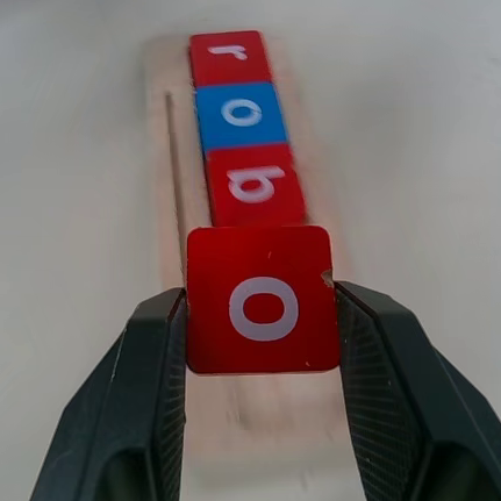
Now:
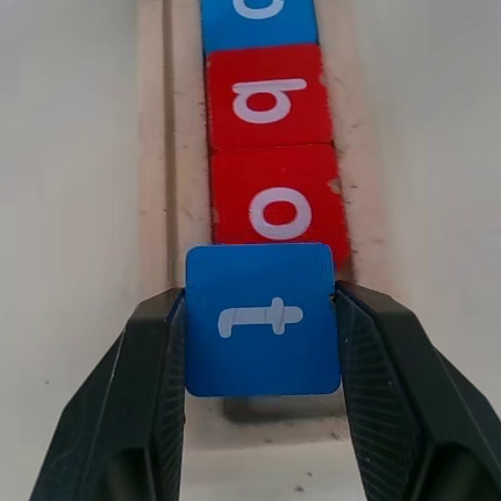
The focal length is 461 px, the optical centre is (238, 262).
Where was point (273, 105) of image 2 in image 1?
[260, 187]
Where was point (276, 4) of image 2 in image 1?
[256, 115]
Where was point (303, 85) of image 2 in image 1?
[281, 172]
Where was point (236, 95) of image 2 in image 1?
[231, 181]
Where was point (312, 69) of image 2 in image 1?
[286, 161]
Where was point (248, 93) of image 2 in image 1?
[239, 179]
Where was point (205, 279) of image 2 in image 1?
moved
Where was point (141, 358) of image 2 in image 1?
on the gripper
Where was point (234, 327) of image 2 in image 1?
moved
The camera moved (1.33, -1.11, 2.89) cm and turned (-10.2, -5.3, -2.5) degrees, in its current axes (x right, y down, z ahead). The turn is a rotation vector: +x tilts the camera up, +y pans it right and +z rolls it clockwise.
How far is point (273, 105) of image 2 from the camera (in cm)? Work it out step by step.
Match in image 1: (260, 187)
Lens distortion: small
Corrected for the turn = (260, 187) rotated by (10.2, 5.3, 2.5) degrees = (311, 100)
Parallax in x = 311 − 273 = 38 px
Pixels from centre = 311 − 238 = 73 px
Depth = (focal length × move right − pixels from centre × move ahead) ÷ parallax = (461 × 1.33 − 73 × 2.89) ÷ 38 = (613.13 − 210.97) ÷ 38 = 402.16 ÷ 38 = 10.6 cm
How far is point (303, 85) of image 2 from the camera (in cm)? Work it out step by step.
Match in image 1: (281, 172)
Lens distortion: small
Corrected for the turn = (281, 172) rotated by (10.2, 5.3, 2.5) degrees = (334, 84)
Parallax in x = 334 − 303 = 31 px
Pixels from centre = 334 − 238 = 96 px
Depth = (focal length × move right − pixels from centre × move ahead) ÷ parallax = (461 × 1.33 − 96 × 2.89) ÷ 31 = (613.13 − 277.44) ÷ 31 = 335.69 ÷ 31 = 10.8 cm
